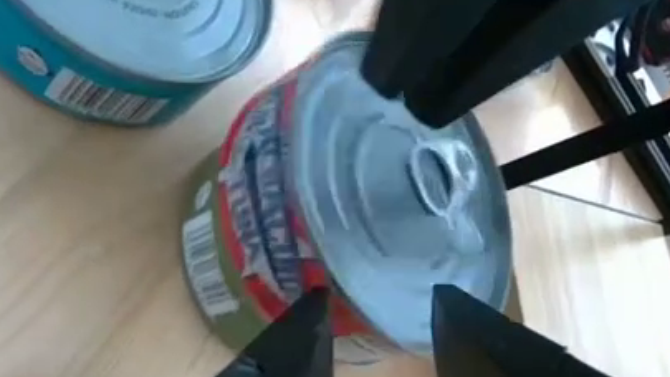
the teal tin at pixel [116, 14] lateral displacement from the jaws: left 2.4 inches
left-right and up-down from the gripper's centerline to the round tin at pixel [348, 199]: left 0.2 inches; up 0.7 inches
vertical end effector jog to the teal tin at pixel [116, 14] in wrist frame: up 2.3 inches
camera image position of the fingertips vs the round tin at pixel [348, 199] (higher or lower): lower
